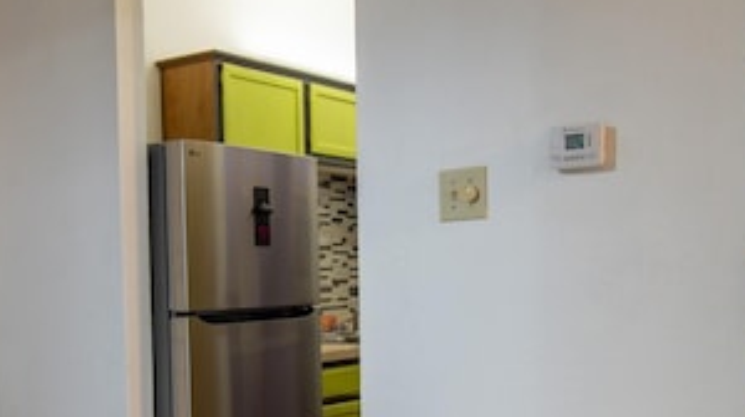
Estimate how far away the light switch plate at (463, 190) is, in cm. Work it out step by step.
Edge pixels: (462, 167), (462, 221)
Physical span ≈ 12.8 cm
Span in pixels = 221 − 167 = 54 px
Focal length ≈ 970 px
Distance = focal length × physical span ÷ span in pixels = 970 × 12.8 ÷ 54 = 229.9 cm
